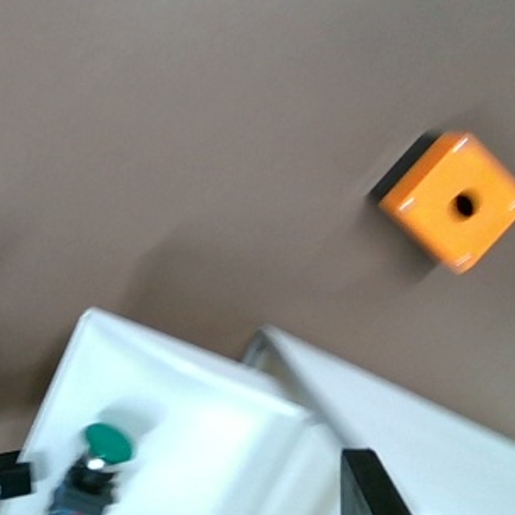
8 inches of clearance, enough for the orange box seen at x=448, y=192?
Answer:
yes
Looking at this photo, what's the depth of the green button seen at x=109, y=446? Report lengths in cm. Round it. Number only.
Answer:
45
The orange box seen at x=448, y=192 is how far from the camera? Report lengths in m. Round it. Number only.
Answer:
0.48
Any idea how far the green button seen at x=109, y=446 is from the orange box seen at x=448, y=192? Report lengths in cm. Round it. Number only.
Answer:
30
